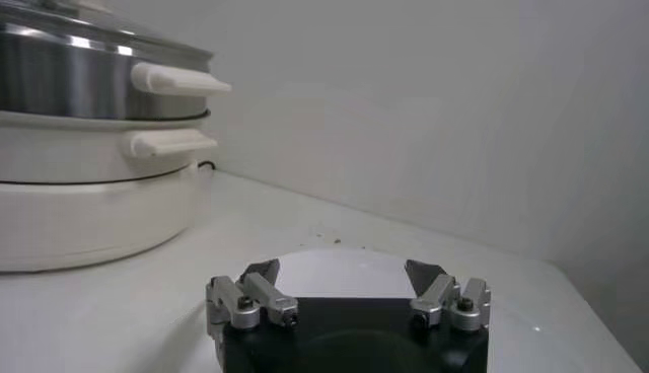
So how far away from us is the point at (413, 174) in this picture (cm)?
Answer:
58.5
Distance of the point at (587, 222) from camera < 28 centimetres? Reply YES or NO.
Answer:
NO
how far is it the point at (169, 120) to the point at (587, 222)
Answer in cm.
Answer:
60.2
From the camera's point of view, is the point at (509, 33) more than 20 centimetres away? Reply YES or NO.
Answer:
YES
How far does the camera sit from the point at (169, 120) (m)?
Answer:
0.334
